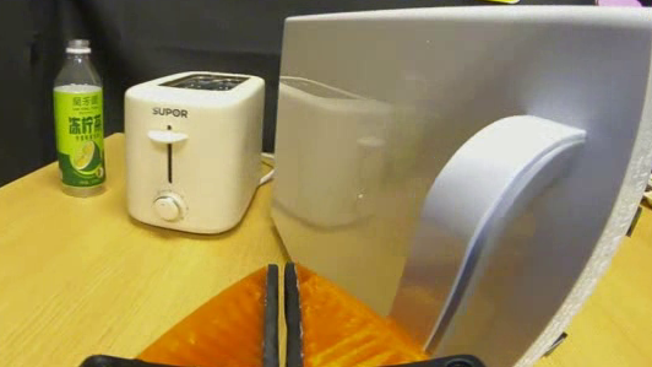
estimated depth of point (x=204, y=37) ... 70 cm
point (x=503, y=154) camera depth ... 10 cm
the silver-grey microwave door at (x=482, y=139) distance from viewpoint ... 11 cm
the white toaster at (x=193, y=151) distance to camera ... 34 cm
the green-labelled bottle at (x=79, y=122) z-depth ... 37 cm
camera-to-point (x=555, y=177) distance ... 10 cm
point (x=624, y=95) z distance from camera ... 8 cm
